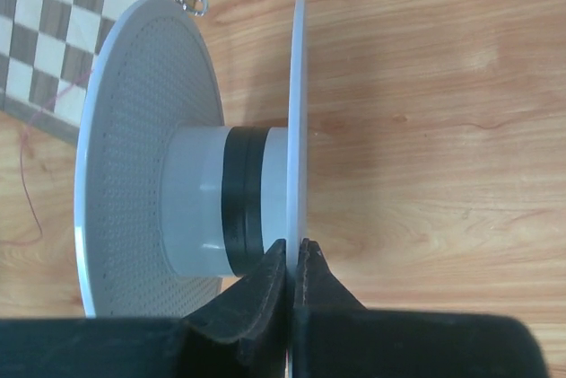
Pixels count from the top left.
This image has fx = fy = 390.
**Along the direction of approach, how far does the chessboard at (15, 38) lie ahead of the tips? Answer in inches.**
9.5 inches.

**The gripper needs to line up with the chessboard; what side-to-side move does that take? Answer in inches.**
Left 9.8 inches.

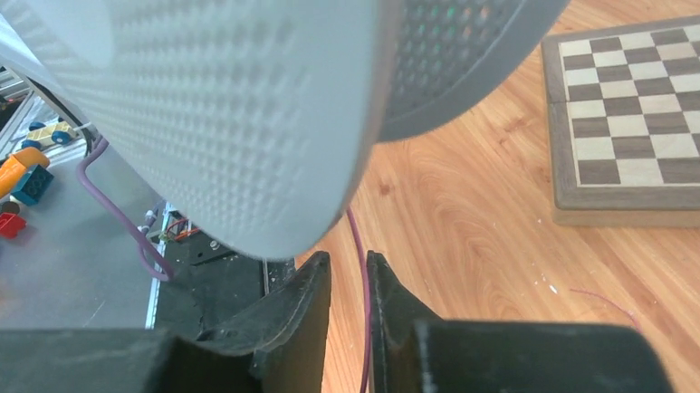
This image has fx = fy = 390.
**Along the direction of approach, how far does the chessboard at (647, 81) lie ahead of the tips? Answer in inches.**
10.9 inches.

**The gripper needs to line up with the chessboard; what side-to-side move does that take? Answer in inches.**
Right 11.8 inches.

